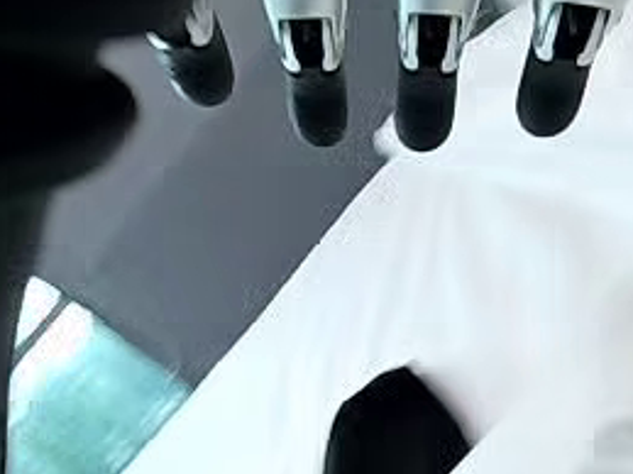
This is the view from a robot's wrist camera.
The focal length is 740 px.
The 3D distance between pixel (x=602, y=13) and pixel (x=35, y=191) comes to 0.109 metres.
The vector from pixel (x=609, y=472) to pixel (x=595, y=411) has a length of 0.028 metres.
In camera coordinates, pixel (x=595, y=411) has a depth of 0.234 metres.
In camera coordinates, pixel (x=609, y=472) has a depth of 0.209 metres.
Given pixel (x=602, y=13) and pixel (x=194, y=62), the farther one from the lens is pixel (x=194, y=62).
When pixel (x=35, y=191) and pixel (x=323, y=123) are compared by distance to the camera, the closer is pixel (x=35, y=191).
In this image, the depth of pixel (x=47, y=160) is roughly 0.054 metres.
